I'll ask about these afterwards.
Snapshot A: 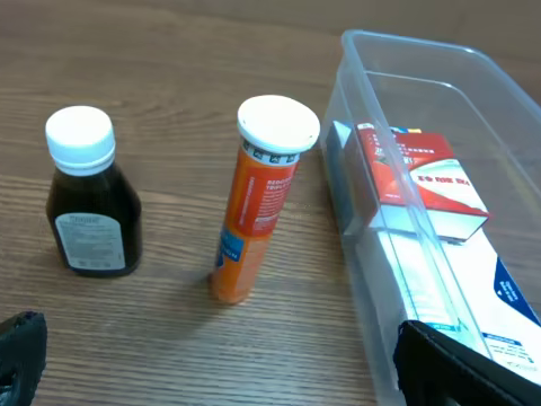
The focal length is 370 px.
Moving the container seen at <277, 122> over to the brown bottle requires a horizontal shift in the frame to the left.
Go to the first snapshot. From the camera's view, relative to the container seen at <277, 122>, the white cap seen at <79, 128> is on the left.
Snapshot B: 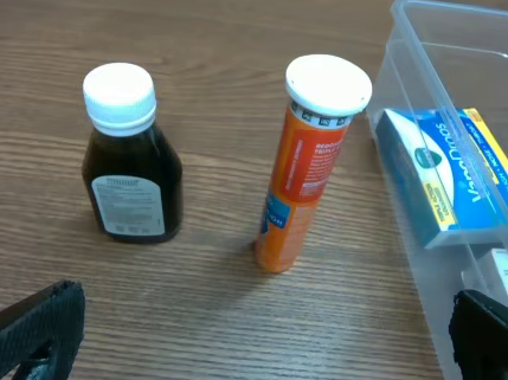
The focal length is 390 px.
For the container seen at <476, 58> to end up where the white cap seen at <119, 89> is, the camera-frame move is 25.1 centimeters left, 6.4 centimeters down and 17.7 centimeters back.
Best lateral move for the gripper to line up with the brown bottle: left.
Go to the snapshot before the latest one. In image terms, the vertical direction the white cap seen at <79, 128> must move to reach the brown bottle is down.
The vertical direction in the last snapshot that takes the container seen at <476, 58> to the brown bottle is down.
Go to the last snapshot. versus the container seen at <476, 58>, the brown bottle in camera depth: closer
